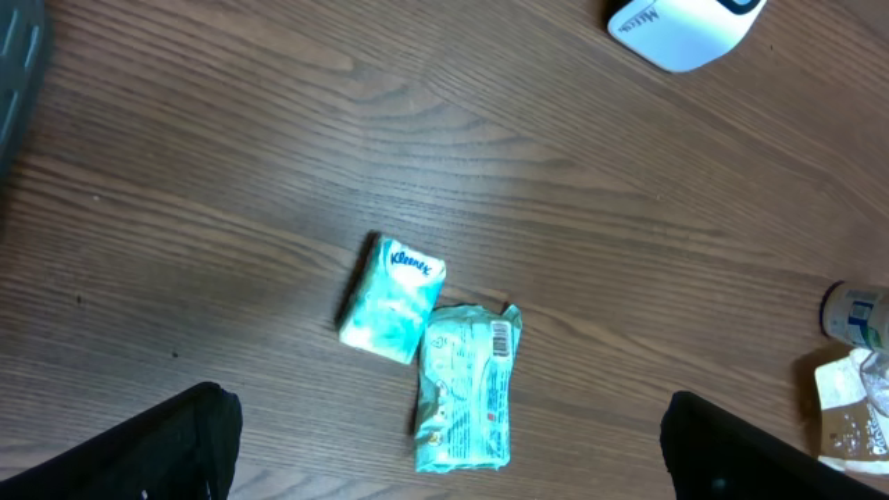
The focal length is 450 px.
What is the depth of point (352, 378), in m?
0.32
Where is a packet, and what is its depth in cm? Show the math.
Location: (470, 339)
Opposite edges: (462, 468), (473, 306)
Apparent span = sqrt((473 - 462)**2 + (468 - 306)**2) = 162 px
True span ~ 11.5 cm
Distance from the camera = focal length * true span / apparent span = 450 * 11.5 / 162 = 31.9 cm
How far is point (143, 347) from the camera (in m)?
0.28
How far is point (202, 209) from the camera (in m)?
0.28
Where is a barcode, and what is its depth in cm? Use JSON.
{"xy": [497, 327], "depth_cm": 33.1}
